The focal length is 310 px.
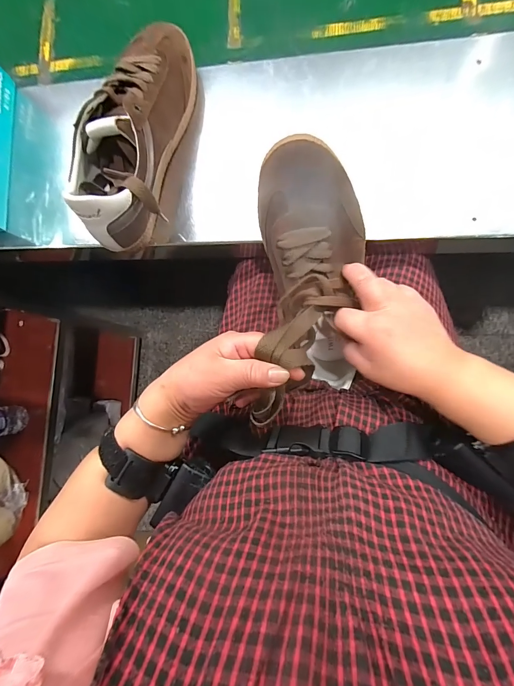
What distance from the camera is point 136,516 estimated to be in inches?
11.04

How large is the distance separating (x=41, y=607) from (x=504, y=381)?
1.201ft

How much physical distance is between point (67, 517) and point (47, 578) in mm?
46

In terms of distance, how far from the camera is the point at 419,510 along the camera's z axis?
207mm

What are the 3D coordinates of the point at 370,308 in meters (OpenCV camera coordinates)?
(0.099, -0.031, 0.267)

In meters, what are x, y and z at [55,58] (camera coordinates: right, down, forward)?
(-0.300, -0.423, 0.456)

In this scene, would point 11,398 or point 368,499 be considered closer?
point 368,499

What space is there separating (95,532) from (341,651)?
0.209m

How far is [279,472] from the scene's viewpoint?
23.5cm

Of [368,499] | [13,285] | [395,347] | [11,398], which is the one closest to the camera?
[368,499]

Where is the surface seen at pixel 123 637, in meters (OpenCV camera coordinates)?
(-0.067, 0.148, 0.154)

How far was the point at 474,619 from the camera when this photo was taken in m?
0.148

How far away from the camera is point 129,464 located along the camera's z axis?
26.5cm

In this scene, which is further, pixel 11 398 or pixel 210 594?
pixel 11 398

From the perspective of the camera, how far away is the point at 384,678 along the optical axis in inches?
5.38

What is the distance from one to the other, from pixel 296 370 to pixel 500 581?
167mm

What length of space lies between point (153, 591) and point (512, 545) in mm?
312

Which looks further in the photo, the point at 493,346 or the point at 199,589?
the point at 493,346

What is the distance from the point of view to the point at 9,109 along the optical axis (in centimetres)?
41.5

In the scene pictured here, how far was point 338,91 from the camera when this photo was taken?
36.4 centimetres

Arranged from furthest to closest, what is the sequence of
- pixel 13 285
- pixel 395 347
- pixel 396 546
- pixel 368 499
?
pixel 13 285, pixel 395 347, pixel 368 499, pixel 396 546

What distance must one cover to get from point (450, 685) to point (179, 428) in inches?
8.91

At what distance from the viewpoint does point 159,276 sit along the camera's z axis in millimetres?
1327
